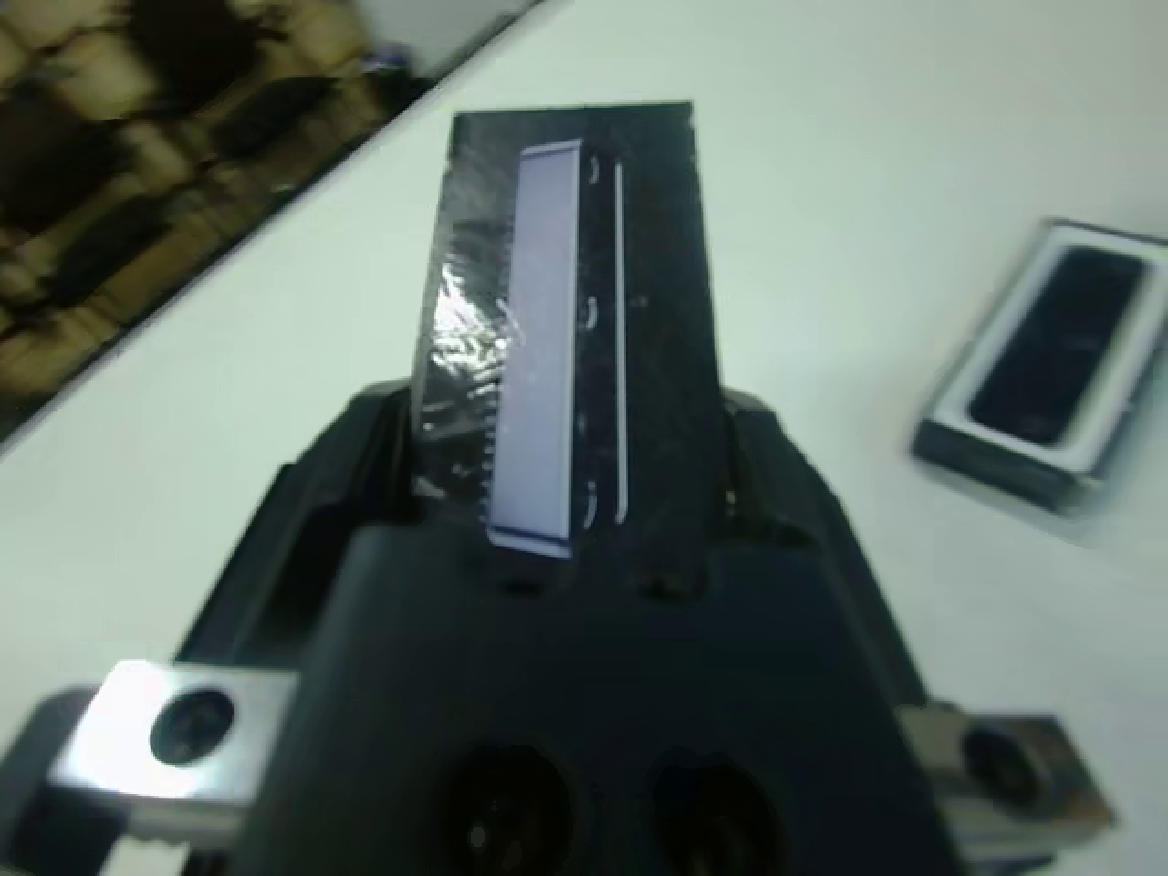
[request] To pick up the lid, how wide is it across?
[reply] Around 53 millimeters
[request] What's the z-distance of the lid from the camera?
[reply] Around 95 millimeters
